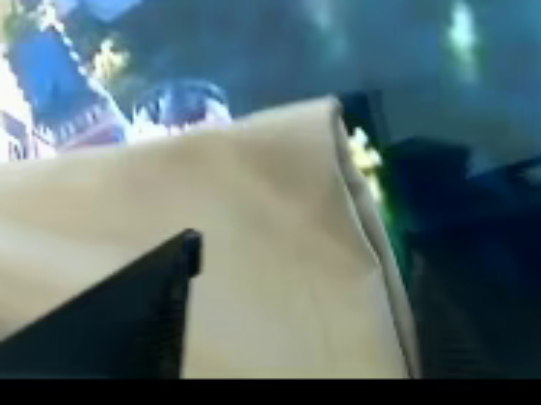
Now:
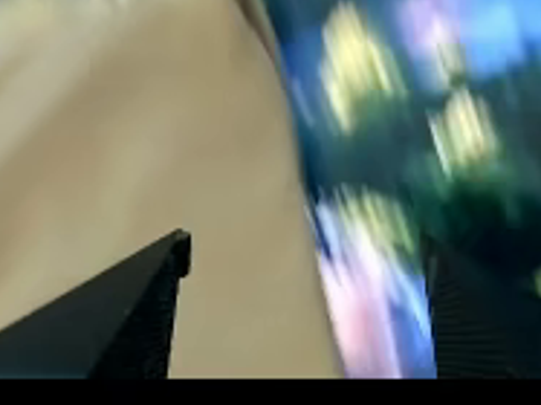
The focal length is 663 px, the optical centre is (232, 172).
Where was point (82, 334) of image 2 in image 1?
on the gripper
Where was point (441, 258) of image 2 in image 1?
on the gripper
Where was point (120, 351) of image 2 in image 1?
on the gripper
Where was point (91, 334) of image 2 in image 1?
on the gripper
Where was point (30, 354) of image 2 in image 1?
on the gripper
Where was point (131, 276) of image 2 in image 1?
on the gripper
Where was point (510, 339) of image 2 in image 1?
on the gripper
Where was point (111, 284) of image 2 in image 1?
on the gripper
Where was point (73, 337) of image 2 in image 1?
on the gripper
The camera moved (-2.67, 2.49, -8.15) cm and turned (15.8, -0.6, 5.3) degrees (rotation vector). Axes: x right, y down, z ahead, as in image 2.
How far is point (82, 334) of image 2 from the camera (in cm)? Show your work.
In image 1: it moves with the camera, so can't triangulate
Estimated depth ≈ 11.2 cm
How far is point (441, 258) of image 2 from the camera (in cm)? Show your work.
In image 1: it moves with the camera, so can't triangulate
Estimated depth ≈ 14.9 cm
